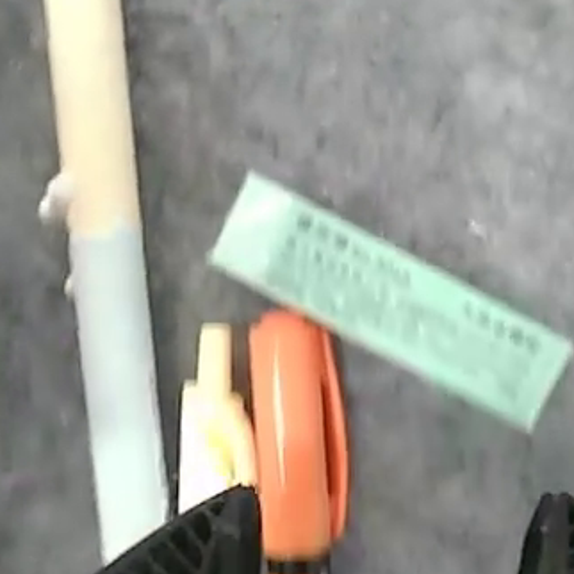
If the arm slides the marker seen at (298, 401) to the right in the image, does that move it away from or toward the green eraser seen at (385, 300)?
toward
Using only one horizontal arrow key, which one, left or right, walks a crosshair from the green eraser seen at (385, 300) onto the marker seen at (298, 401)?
left
